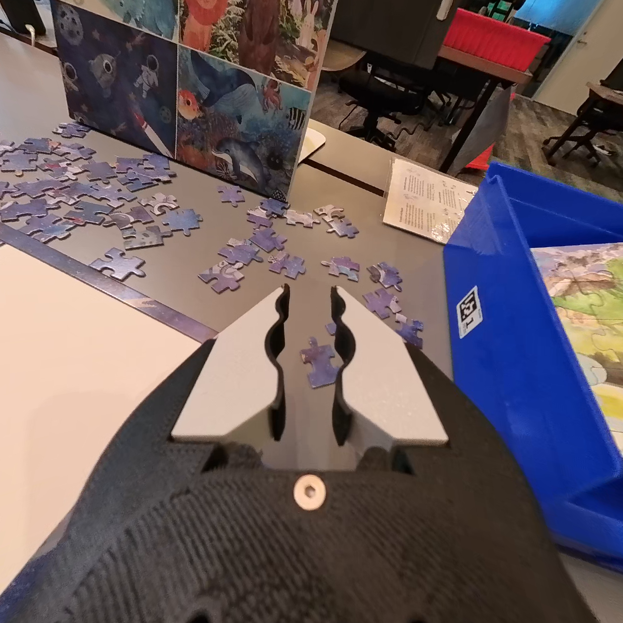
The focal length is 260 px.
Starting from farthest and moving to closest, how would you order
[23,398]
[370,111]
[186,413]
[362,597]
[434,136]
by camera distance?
[434,136] → [370,111] → [23,398] → [186,413] → [362,597]

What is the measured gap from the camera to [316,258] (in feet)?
0.916

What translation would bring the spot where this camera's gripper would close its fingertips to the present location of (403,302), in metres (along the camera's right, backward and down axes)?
(0.094, -0.113, 0.006)

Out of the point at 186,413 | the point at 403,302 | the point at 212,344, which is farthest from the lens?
the point at 403,302

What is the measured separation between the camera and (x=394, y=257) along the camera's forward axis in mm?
307

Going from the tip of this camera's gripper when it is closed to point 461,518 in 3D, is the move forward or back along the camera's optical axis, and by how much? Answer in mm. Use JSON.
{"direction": "back", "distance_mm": 106}

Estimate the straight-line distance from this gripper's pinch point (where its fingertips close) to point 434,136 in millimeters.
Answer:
3561

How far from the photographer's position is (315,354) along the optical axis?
0.690ft

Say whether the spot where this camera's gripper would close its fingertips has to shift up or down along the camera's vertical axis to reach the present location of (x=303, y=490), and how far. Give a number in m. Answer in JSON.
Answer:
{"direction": "down", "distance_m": 0.050}

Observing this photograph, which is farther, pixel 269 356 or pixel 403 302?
pixel 403 302

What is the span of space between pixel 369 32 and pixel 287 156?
13.5cm

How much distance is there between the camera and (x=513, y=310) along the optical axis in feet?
0.560

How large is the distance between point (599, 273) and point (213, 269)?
36.3 cm

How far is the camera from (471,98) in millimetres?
1231

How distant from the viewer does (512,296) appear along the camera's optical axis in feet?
0.575

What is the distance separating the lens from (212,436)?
6.3 cm

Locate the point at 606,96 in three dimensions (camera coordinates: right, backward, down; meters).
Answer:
(2.885, -2.552, -2.102)

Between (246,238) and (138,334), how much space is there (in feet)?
0.456

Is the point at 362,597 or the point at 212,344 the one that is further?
the point at 212,344

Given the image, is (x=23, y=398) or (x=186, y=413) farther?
(x=23, y=398)

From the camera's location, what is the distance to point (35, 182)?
260 millimetres

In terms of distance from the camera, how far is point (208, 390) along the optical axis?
0.246 feet

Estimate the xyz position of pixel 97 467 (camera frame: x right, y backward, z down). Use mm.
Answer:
(-47, -57, 34)

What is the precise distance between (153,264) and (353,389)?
0.228 metres

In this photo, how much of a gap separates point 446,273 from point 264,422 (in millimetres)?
295

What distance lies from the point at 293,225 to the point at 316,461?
242 mm

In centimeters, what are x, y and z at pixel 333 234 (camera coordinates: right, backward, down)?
(2.6, -31.1, -9.2)
